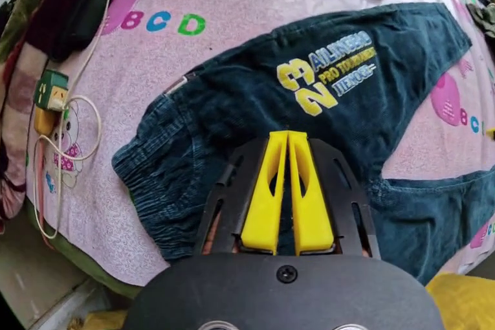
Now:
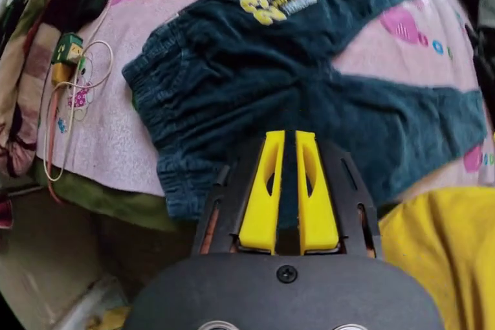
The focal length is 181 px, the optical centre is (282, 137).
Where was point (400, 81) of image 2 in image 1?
[438, 177]
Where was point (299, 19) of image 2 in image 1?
[353, 109]
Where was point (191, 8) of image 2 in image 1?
[205, 70]
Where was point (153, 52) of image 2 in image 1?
[151, 142]
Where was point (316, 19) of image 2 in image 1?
[372, 107]
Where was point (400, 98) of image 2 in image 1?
[435, 201]
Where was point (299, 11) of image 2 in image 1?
[353, 93]
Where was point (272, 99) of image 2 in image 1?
hidden
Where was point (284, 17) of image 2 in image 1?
[334, 102]
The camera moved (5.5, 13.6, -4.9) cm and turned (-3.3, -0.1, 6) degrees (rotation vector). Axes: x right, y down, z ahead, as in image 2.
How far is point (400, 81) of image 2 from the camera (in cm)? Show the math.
In image 1: (438, 177)
Lens distortion: too large to triangulate
Depth ≈ 30.0 cm
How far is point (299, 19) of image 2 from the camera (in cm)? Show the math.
In image 1: (353, 109)
Lens distortion: too large to triangulate
Depth ≈ 25.8 cm
